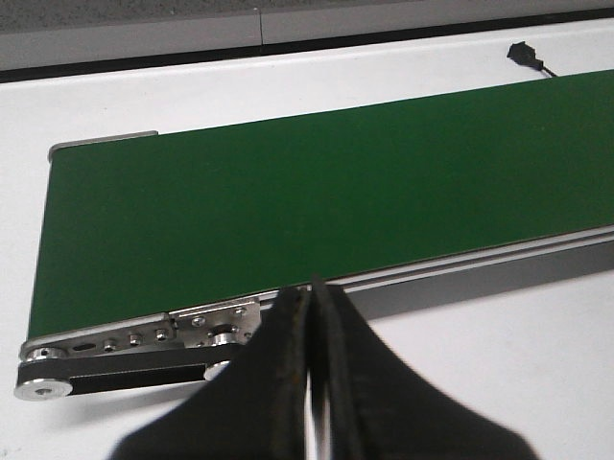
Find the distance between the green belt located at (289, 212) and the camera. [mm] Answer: The depth is 317 mm.
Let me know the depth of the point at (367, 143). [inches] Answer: That's 14.1 in.
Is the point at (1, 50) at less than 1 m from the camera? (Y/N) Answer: Y
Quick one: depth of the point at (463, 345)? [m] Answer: The depth is 0.335 m.
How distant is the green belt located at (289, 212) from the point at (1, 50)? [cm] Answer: That's roughly 38.0 cm.
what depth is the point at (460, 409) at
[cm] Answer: 6.5 cm, roughly.
